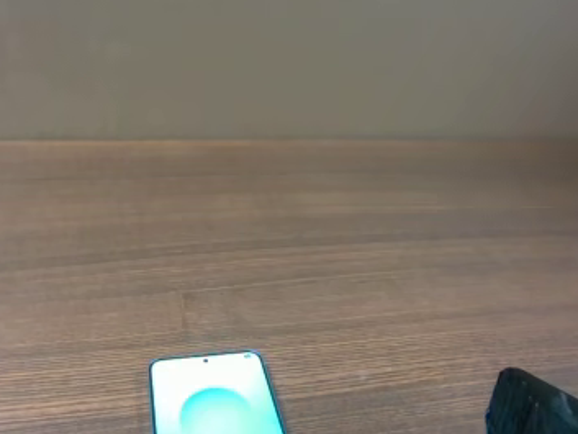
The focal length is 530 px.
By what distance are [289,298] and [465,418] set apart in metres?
0.14

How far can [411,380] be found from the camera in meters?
0.34

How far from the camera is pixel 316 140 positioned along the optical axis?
0.67 m

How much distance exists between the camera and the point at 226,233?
1.509 feet

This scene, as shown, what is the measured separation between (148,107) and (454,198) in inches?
13.75

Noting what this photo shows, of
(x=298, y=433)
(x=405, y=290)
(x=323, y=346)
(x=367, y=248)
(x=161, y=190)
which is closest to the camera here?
(x=298, y=433)

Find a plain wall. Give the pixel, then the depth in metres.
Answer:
(200, 12), 0.554 metres

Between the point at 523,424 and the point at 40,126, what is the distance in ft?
1.92

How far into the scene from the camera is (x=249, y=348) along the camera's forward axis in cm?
34.7

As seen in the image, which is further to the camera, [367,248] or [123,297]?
[367,248]

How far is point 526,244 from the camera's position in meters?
0.52

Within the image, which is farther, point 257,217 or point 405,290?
point 257,217

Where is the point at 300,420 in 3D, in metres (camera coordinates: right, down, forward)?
(0.006, 0.115, 0.305)

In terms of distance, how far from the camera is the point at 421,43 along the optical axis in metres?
0.65

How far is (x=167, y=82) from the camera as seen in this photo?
22.93 inches

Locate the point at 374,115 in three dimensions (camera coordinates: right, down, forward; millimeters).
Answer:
(106, -129, 684)

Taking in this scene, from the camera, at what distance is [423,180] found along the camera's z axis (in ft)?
1.99

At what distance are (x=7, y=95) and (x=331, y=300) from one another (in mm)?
405
